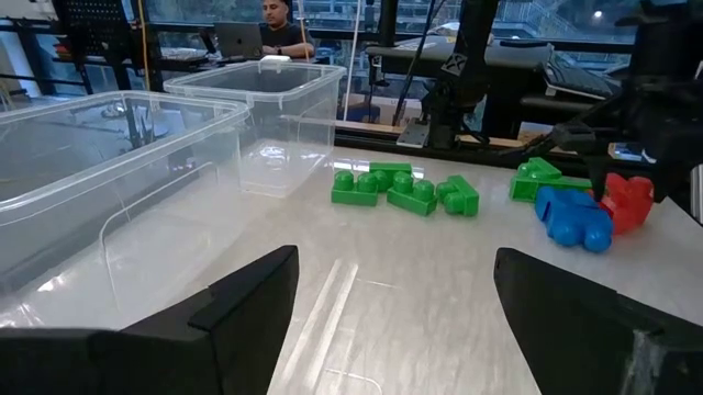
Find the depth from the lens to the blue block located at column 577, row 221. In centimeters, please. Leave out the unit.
40.0
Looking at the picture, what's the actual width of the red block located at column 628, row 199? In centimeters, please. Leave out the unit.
5.9
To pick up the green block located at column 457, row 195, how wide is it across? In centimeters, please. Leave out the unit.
5.3
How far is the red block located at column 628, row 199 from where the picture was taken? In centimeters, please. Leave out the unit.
42.9
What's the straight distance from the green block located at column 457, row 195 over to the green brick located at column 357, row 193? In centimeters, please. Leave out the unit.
13.1
